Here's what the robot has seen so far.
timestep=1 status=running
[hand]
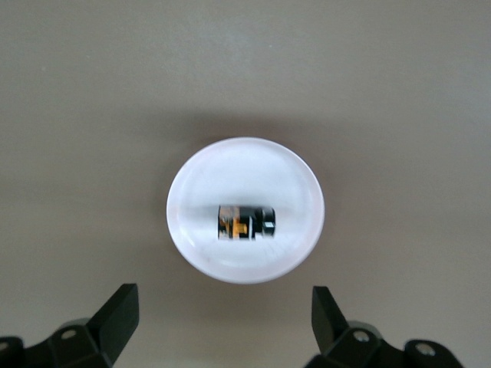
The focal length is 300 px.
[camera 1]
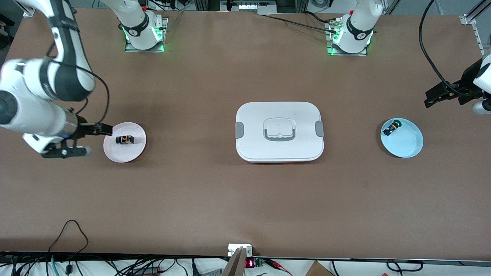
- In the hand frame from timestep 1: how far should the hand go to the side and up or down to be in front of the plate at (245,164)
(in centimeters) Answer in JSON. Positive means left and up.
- {"left_cm": -1.1, "up_cm": 6.2}
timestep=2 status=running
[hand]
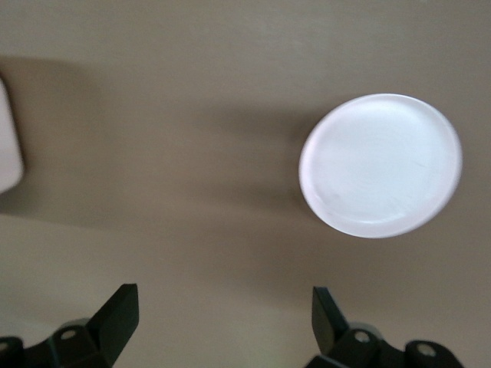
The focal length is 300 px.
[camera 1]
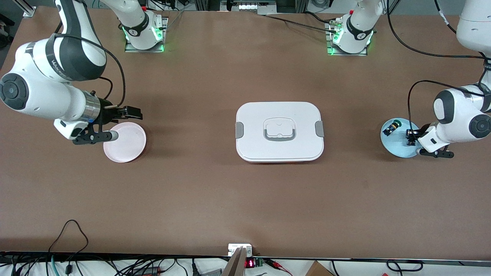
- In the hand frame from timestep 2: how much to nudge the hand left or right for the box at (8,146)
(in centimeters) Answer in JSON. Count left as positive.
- {"left_cm": 33.3}
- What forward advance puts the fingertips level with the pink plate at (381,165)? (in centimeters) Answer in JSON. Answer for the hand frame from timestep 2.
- {"result_cm": 22.0}
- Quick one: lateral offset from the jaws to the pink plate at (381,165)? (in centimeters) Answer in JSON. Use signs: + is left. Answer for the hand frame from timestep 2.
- {"left_cm": -18.4}
